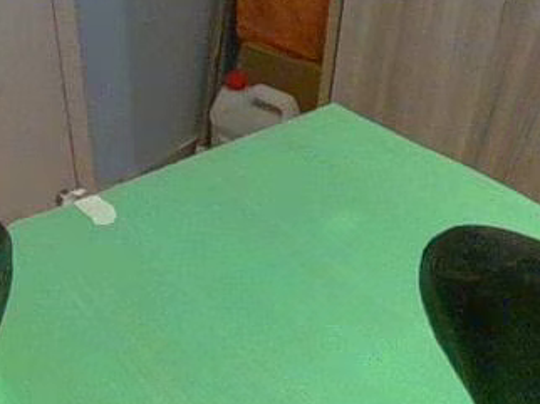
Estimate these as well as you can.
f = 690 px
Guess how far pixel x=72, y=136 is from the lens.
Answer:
From the lens, pixel x=72, y=136 is about 0.967 m away.
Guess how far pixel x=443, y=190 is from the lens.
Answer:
From the lens, pixel x=443, y=190 is about 0.486 m away.
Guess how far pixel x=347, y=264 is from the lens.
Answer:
From the lens, pixel x=347, y=264 is about 0.416 m away.
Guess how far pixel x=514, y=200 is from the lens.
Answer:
From the lens, pixel x=514, y=200 is about 0.482 m away.
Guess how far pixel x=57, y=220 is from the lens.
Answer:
From the lens, pixel x=57, y=220 is about 0.427 m away.
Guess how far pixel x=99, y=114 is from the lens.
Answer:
From the lens, pixel x=99, y=114 is about 0.999 m away.
